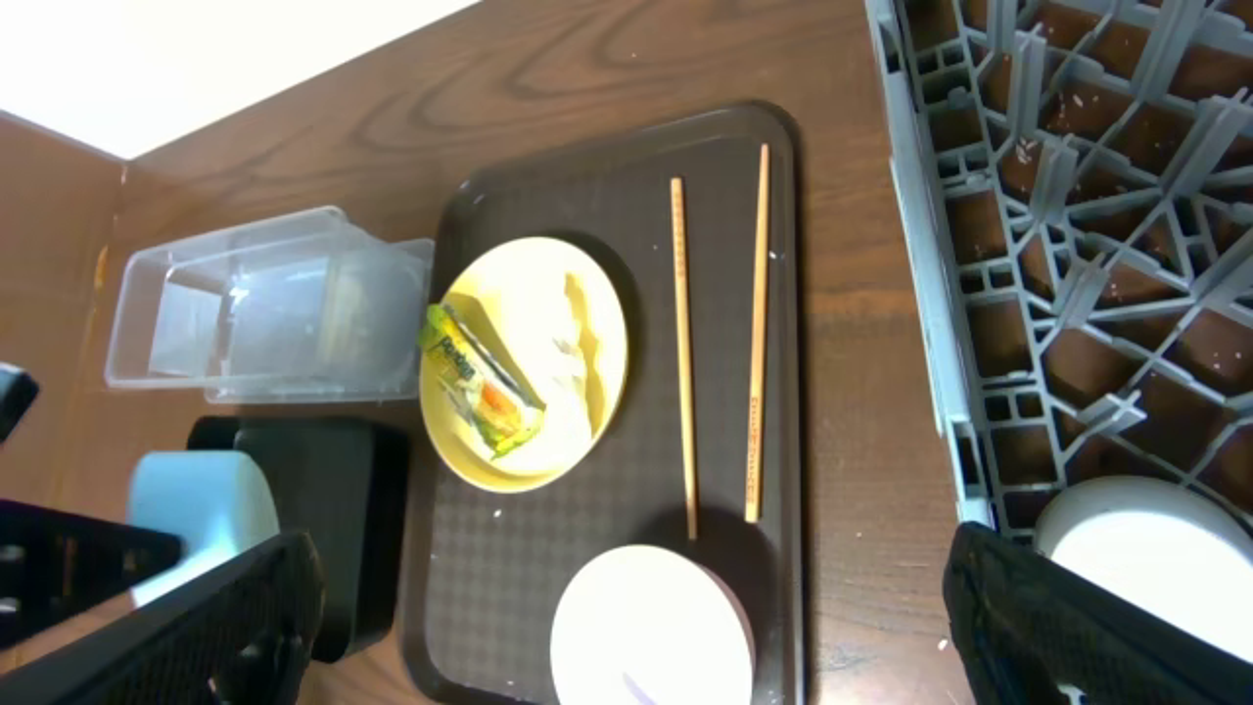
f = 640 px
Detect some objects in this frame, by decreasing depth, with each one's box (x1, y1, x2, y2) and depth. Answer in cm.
clear plastic container: [106, 208, 431, 403], 62.4 cm
black tray: [188, 417, 409, 664], 55.1 cm
yellow bowl: [419, 237, 628, 494], 48.6 cm
yellow snack packet: [419, 304, 544, 458], 46.6 cm
black tray: [397, 104, 805, 705], 45.7 cm
wooden chopstick: [744, 143, 769, 523], 37.0 cm
white plate: [550, 546, 754, 705], 37.0 cm
gray dish rack: [865, 0, 1253, 542], 31.2 cm
white bowl: [1036, 476, 1253, 662], 20.5 cm

